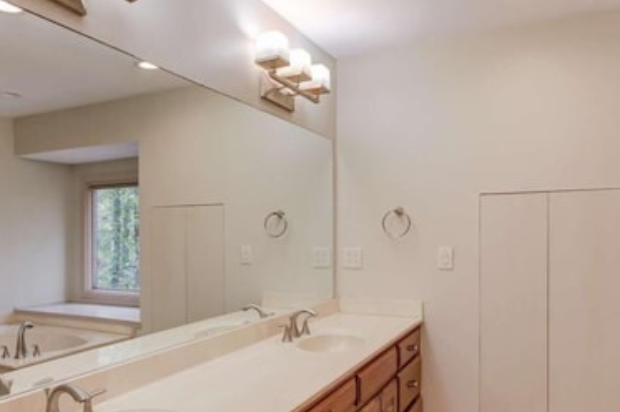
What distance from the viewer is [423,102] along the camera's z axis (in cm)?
290

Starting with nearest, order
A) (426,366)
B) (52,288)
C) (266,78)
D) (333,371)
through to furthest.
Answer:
(52,288), (333,371), (266,78), (426,366)

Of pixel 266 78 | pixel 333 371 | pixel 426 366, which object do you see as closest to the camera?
pixel 333 371

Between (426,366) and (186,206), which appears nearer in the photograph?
(186,206)

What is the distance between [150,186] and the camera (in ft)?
5.95

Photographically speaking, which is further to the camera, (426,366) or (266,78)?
(426,366)

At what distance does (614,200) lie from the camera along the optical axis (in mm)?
2524

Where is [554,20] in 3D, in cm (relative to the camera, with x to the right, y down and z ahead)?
(121, -92, 266)

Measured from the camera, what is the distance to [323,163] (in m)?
2.99

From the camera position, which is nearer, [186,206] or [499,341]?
[186,206]

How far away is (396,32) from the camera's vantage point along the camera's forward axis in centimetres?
276

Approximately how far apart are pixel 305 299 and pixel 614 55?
1.93 meters

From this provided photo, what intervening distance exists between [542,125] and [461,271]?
2.80 feet

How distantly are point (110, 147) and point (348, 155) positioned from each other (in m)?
1.65

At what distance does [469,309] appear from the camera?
9.04 feet

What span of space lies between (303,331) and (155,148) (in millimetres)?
1137

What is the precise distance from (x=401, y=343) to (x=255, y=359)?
2.83ft

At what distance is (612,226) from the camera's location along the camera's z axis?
252cm

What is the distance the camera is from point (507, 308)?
269 cm

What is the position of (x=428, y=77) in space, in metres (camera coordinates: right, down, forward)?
(0.65, -0.71, 2.90)

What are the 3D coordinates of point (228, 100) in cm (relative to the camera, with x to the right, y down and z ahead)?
(-36, -45, 216)

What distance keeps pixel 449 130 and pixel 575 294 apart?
1.06m

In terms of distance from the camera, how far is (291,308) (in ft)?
8.43
